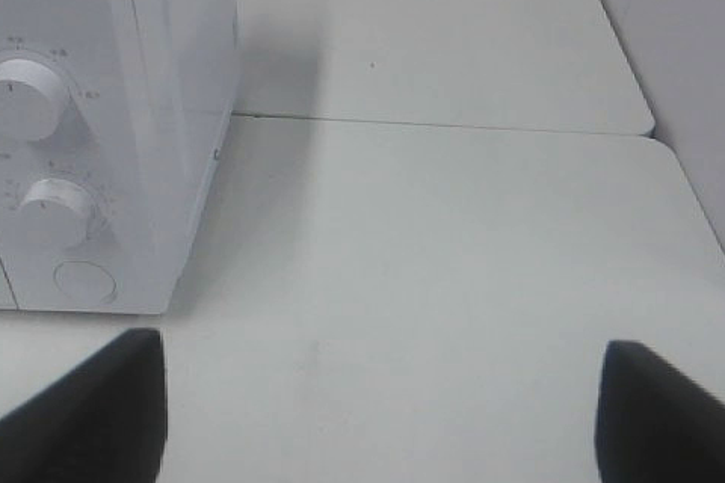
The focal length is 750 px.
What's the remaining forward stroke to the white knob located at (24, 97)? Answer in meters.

Approximately 0.244 m

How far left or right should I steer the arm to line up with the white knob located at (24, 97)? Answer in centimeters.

Left by 16.3 cm

